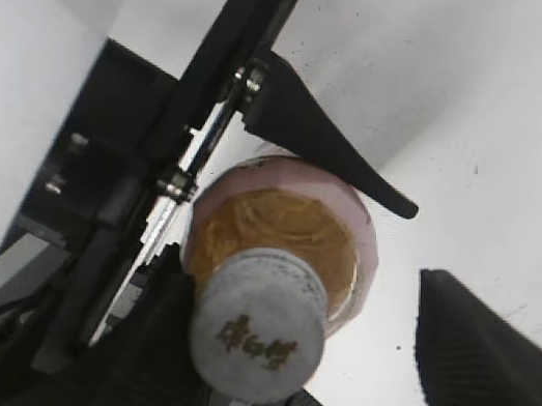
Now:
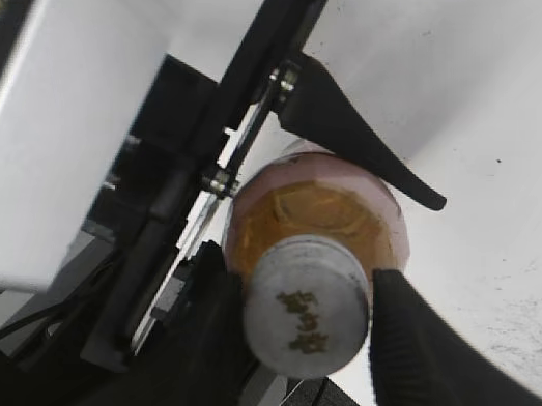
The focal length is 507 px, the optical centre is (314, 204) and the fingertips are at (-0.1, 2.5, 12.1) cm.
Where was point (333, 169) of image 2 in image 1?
[299, 175]
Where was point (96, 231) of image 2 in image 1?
[45, 235]
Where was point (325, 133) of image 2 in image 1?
[292, 137]
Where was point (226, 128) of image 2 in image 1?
[189, 128]
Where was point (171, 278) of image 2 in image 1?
[128, 284]
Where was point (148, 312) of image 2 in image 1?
[104, 319]
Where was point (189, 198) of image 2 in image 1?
[144, 202]
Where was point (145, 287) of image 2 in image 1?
[99, 294]
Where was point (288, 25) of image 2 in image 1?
[258, 21]
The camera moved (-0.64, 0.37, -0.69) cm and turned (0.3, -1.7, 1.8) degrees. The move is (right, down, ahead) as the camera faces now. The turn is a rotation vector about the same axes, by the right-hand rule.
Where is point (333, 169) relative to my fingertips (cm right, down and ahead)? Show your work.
Same point in image 1: (299, 175)
Lens distortion: small
With the camera's turn undone = (299, 175) rotated by (-0.3, 1.7, -1.8) degrees = (313, 178)
Shift in x = 313 - 333 = -20 px
Pixels from centre = 313 - 314 = -1 px
Depth = (focal length * move right - pixels from centre * move ahead) / shift = (507 * (-0.64) - (-1) * (-0.69)) / (-20) = (-324.48 - 0.69) / (-20) = -325.17 / (-20) = 16.3 cm
Right of the camera = (x - centre x) * depth / focal length = (333 - 314) * 16.3 / 507 = 0.6 cm
Down from the camera = (y - centre y) * depth / focal length = (169 - 204) * 16.3 / 507 = -1.1 cm
From the fingertips = (right, down, depth) - fingertips = (0.6, -1.1, 16.3) - (-0.1, 2.5, 12.1) = (0.7, -3.6, 4.2) cm
Between the fingers? no
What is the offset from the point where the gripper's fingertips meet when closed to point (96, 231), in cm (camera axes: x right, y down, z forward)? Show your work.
Same point in image 1: (45, 235)
Lens distortion: small
With the camera's turn undone = (45, 235) rotated by (-0.3, 1.7, -1.8) degrees = (65, 245)
Shift in x = 65 - 96 = -31 px
Pixels from centre = 65 - 314 = -249 px
Depth = (focal length * move right - pixels from centre * move ahead) / shift = (507 * (-0.64) - (-249) * (-0.69)) / (-31) = (-324.48 - 171.81) / (-31) = -496.29 / (-31) = 16.0 cm
Right of the camera = (x - centre x) * depth / focal length = (96 - 314) * 16.0 / 507 = -6.9 cm
Down from the camera = (y - centre y) * depth / focal length = (231 - 204) * 16.0 / 507 = 0.9 cm
From the fingertips = (right, down, depth) - fingertips = (-6.9, 0.9, 16.0) - (-0.1, 2.5, 12.1) = (-6.8, -1.6, 3.9) cm
Between the fingers? no
